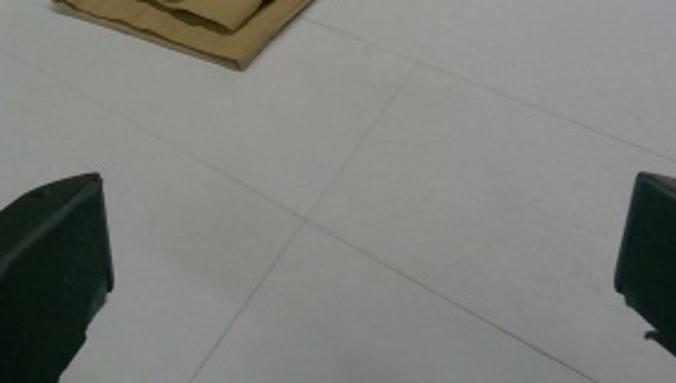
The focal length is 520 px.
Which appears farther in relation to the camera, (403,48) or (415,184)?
(403,48)

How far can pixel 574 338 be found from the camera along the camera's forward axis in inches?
6.95

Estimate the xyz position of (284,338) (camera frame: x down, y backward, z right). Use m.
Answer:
(0.051, -0.181, -0.019)

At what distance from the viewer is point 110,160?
222 mm

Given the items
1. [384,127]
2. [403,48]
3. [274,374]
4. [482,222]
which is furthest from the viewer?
[403,48]

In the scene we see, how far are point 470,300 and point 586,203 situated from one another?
0.061 metres

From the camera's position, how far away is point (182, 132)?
0.744ft

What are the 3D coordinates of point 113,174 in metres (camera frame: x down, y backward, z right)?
(-0.007, -0.218, -0.097)

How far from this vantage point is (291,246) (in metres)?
0.198

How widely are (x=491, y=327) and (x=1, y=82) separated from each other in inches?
9.96

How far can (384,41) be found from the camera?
246 mm

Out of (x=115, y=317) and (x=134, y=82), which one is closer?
(x=115, y=317)

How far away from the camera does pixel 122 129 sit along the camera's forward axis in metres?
0.230

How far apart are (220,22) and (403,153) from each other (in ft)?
0.365

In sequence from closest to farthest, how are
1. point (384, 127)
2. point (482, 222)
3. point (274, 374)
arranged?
point (274, 374) → point (482, 222) → point (384, 127)

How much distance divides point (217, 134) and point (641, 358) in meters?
0.177

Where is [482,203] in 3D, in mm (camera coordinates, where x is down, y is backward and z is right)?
(4, -202, 55)

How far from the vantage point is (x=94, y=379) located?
0.178 meters

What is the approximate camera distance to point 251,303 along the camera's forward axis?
0.617ft

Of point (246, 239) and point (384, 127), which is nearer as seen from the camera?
point (246, 239)

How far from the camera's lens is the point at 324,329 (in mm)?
182

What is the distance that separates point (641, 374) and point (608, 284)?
0.029 m

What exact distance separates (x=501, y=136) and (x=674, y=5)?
118 millimetres
